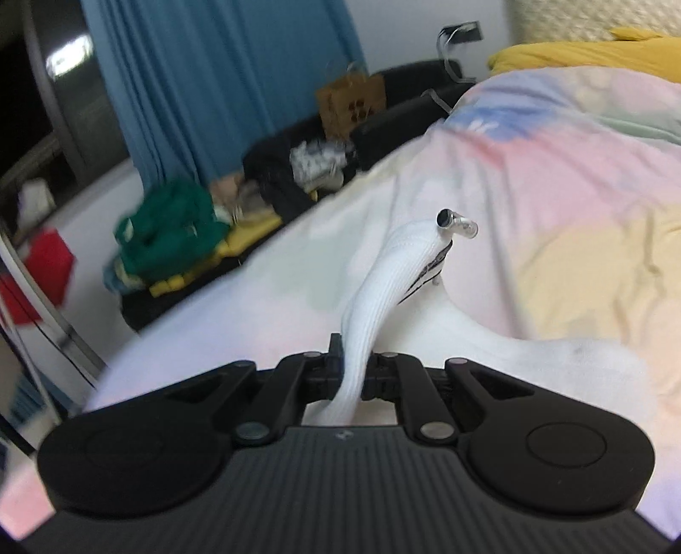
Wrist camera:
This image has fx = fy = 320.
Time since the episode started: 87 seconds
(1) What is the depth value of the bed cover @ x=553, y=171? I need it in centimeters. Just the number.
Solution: 33.0
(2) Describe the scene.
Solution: A black gripper holds up a piece of white ribbed fabric over a bed with a pastel multicoloured cover. Behind it are a blue curtain, a brown paper bag and a pile of clothes or cloth, including something green. A yellow cloth or pillow lies at the far end of the bed.
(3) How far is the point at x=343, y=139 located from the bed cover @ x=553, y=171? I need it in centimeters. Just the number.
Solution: 133.3
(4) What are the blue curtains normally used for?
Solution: They are normally used to cover a window and block light or give privacy.
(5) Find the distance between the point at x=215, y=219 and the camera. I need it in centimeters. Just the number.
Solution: 105.4
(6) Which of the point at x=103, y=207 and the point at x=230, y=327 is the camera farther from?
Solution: point at x=103, y=207
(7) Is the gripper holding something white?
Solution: Yes, it is holding a piece of white fabric.
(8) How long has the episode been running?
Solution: 87 seconds
